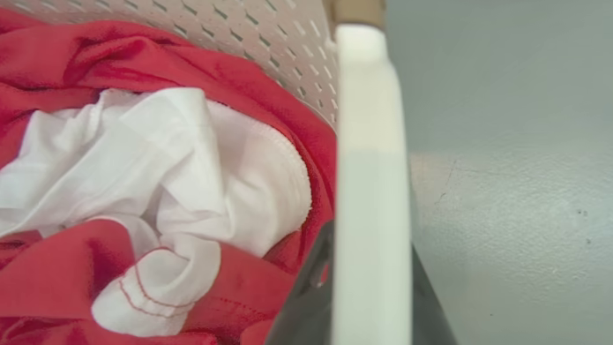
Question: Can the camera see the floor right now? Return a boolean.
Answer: True

